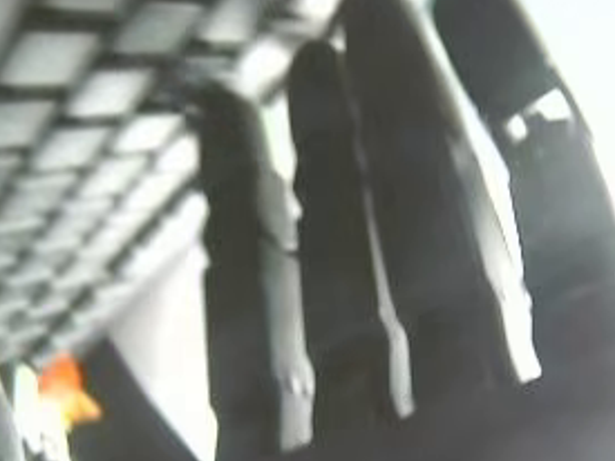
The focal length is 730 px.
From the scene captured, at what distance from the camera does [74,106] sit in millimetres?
153

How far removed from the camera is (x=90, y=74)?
5.79 inches

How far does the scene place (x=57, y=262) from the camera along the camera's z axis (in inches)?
8.62

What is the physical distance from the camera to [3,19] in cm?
12.1

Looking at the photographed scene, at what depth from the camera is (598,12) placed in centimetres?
36.6

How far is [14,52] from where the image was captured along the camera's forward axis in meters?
0.13
